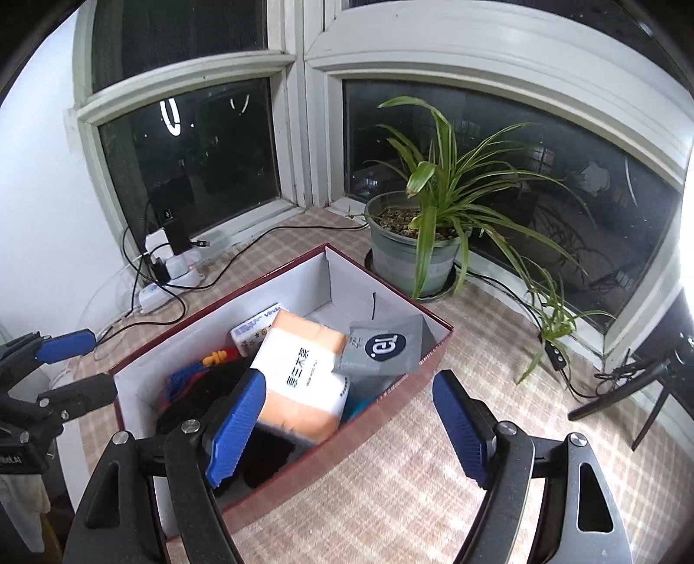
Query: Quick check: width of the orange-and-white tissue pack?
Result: 0.085m
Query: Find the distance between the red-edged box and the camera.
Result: 0.367m
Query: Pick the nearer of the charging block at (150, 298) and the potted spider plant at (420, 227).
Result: the potted spider plant
